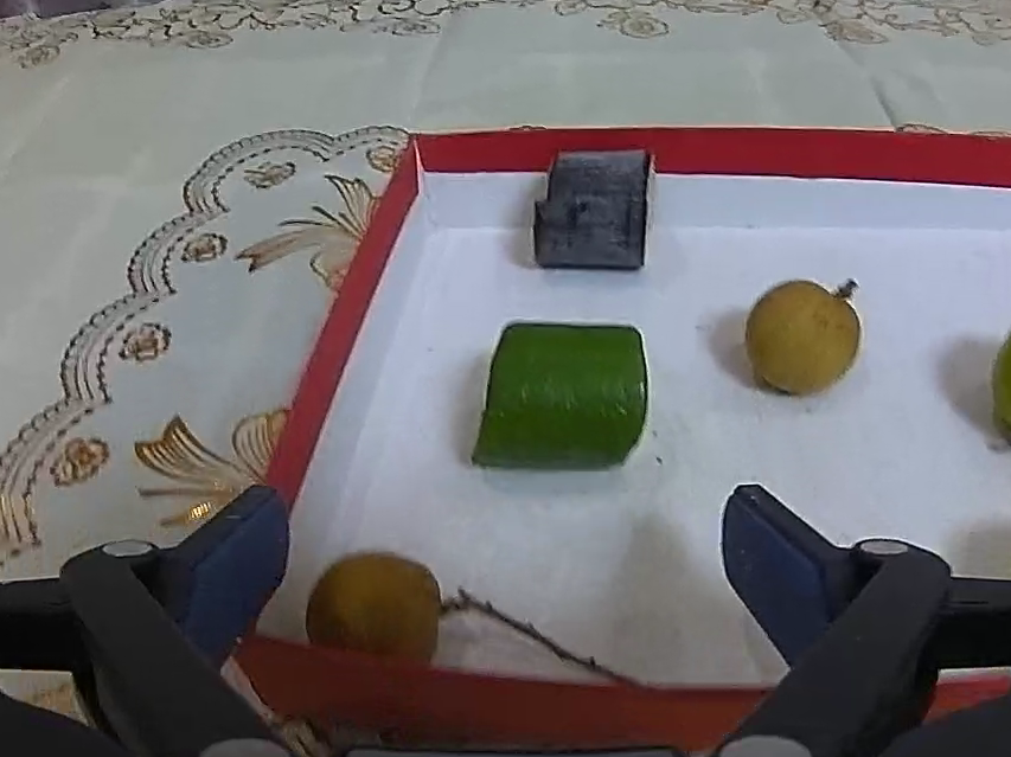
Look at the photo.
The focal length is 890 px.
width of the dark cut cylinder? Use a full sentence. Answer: The width of the dark cut cylinder is 3.3 cm.
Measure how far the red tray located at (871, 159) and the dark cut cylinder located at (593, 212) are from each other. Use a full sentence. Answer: Going straight from the red tray to the dark cut cylinder covers 10.0 cm.
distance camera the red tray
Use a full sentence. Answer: The red tray lies at roughly 27.6 cm from the camera.
